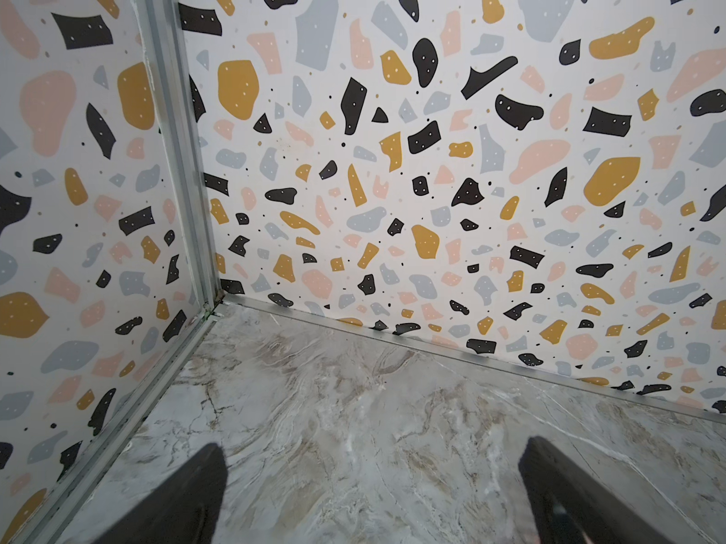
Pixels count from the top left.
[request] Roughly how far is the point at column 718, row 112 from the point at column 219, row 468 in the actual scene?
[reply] 56.2 cm
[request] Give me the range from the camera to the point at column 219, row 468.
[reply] 8.9 cm
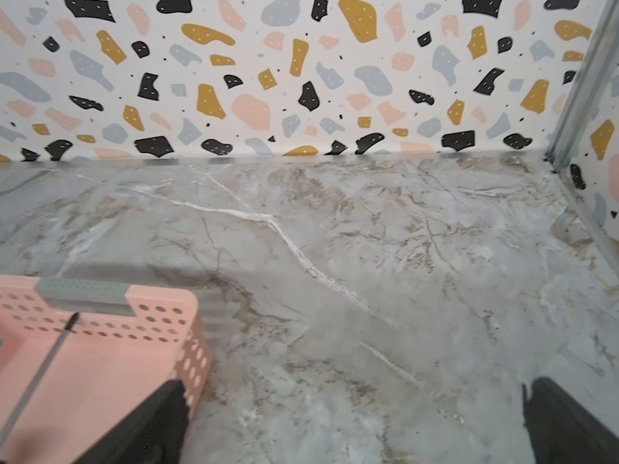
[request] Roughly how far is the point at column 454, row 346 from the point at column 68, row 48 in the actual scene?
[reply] 59.2 cm
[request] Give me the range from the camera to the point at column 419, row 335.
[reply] 35.0 cm
